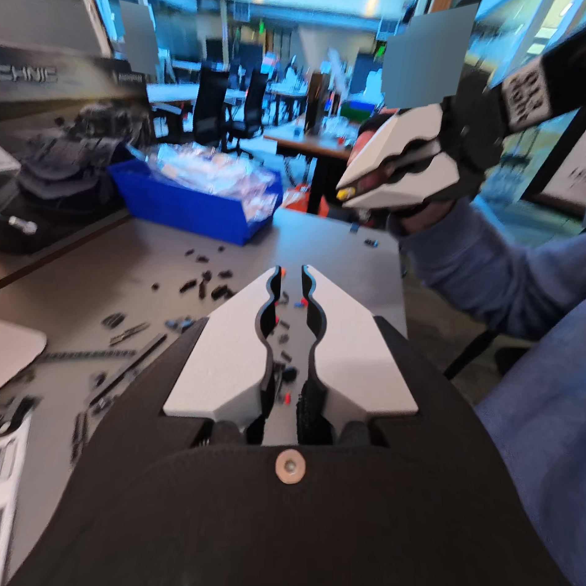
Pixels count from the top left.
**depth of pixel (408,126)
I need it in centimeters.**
17.7 cm

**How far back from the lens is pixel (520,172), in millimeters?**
3493 mm

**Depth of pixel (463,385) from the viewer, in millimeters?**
1197 mm

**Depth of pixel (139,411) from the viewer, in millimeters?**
63 mm

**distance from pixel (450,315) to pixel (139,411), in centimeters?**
185.8 cm

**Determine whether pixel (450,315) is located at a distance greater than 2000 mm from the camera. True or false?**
false

